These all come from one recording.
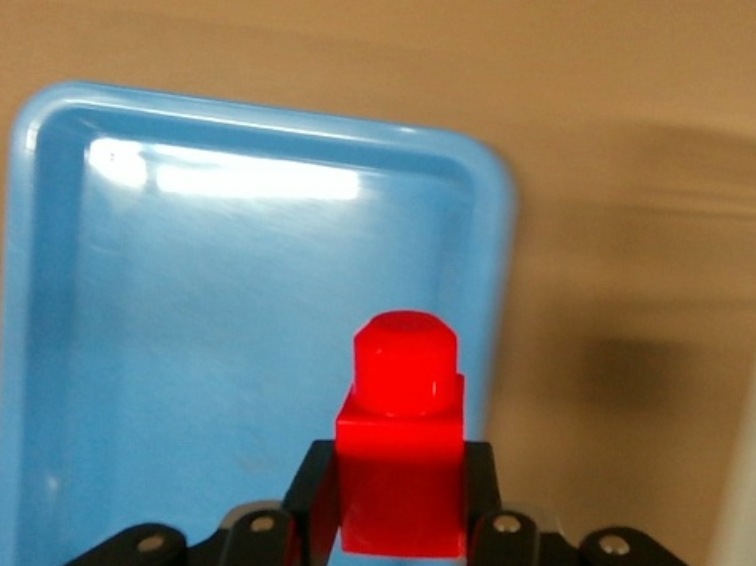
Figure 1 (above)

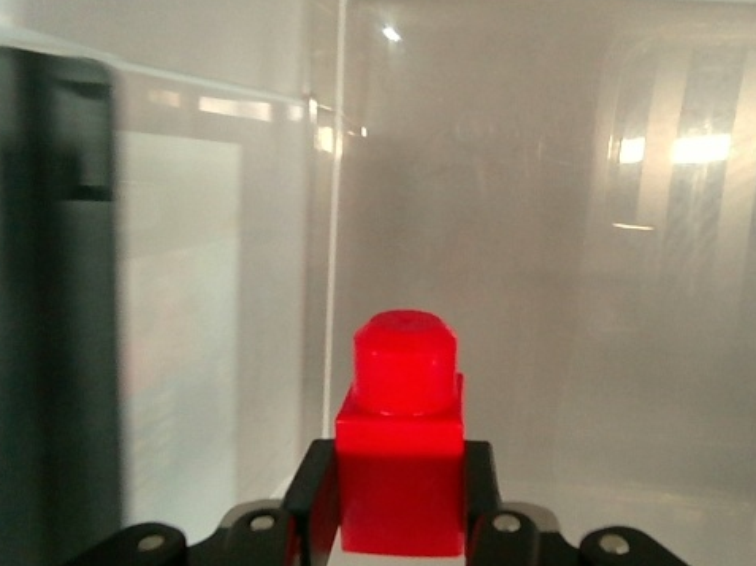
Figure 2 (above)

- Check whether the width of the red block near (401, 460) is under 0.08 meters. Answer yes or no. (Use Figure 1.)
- yes
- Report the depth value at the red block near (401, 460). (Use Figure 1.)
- 0.146 meters
